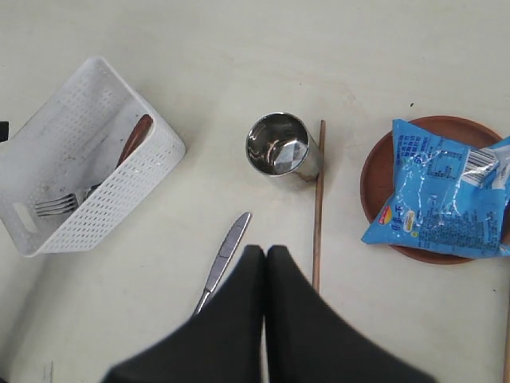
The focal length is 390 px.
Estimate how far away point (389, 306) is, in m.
0.395
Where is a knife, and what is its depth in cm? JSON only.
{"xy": [227, 251], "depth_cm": 46.2}
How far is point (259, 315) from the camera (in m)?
0.082
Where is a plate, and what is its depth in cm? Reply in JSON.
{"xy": [378, 171], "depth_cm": 41.6}
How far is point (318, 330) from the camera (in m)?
0.072
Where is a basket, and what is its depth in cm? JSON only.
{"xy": [120, 200], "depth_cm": 47.8}
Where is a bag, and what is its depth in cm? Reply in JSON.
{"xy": [442, 191], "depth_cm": 35.1}
